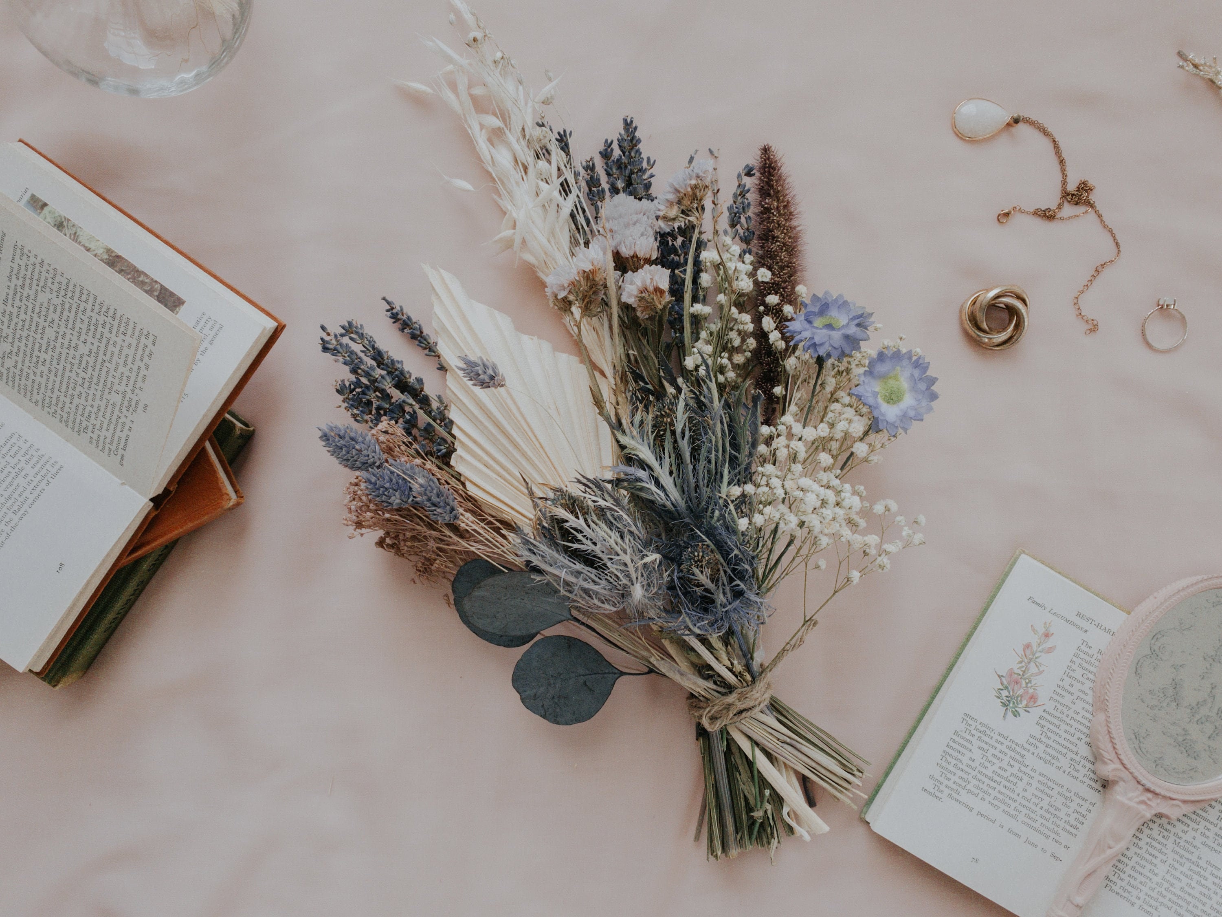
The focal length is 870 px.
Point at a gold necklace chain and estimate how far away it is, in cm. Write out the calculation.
Pixel: (1073, 201)
Endpoints: (1031, 117), (1097, 328)
Size in pixels = √((1097 − 1031)² + (328 − 117)²) = 221 px
Actual size ≈ 9.6 cm
Distance = focal length × actual size / size in pixels = 870 × 9.6 / 221 = 37.8 cm
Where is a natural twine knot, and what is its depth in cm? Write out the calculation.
Pixel: (731, 704)
Endpoints: (694, 718), (771, 690)
Size in pixels = √((771 − 694)² + (718 − 690)²) = 82 px
Actual size ≈ 3.2 cm
Distance = focal length × actual size / size in pixels = 870 × 3.2 / 82 = 34.0 cm
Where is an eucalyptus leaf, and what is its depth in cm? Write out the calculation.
Pixel: (563, 680)
Endpoints: (513, 675), (614, 685)
Size in pixels = √((614 − 513)² + (685 − 675)²) = 101 px
Actual size ≈ 4.0 cm
Distance = focal length × actual size / size in pixels = 870 × 4.0 / 101 = 34.5 cm
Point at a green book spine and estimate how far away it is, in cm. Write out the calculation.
Pixel: (128, 582)
Endpoints: (55, 685), (243, 421)
Size in pixels = √((243 − 55)² + (685 − 421)²) = 324 px
Actual size ≈ 14.3 cm
Distance = focal length × actual size / size in pixels = 870 × 14.3 / 324 = 38.4 cm
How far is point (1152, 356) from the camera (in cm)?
37.9
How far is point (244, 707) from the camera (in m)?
0.39
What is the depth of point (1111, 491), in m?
0.38
